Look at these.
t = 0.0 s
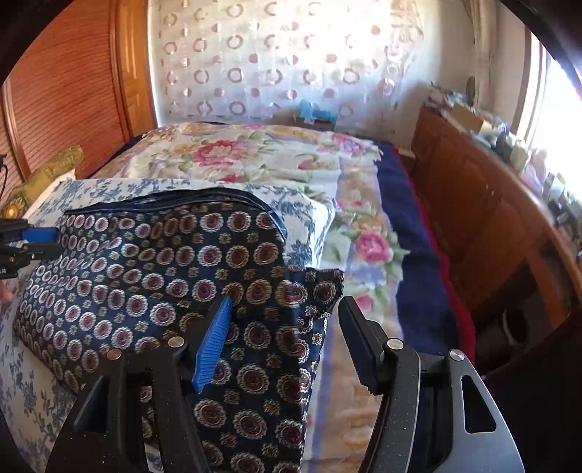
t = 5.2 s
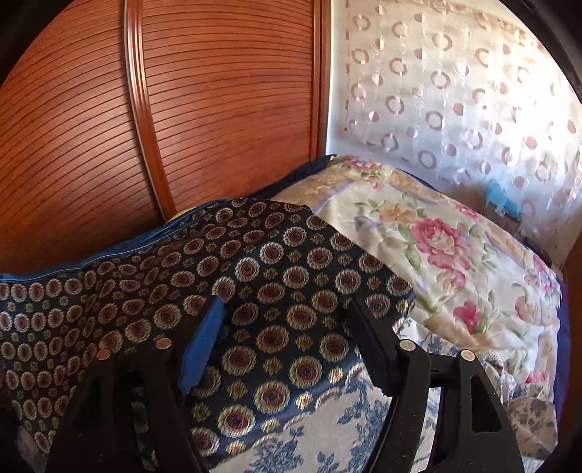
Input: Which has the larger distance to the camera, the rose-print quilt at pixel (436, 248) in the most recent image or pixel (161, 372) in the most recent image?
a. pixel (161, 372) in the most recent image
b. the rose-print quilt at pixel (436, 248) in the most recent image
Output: b
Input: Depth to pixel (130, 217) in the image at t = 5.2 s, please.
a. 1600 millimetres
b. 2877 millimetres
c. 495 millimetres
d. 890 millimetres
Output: c
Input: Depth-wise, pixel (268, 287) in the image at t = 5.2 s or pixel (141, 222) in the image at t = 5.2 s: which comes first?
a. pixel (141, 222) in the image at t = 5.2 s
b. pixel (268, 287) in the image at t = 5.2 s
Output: b
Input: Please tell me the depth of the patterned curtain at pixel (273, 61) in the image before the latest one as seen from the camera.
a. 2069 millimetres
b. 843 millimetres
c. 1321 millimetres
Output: c
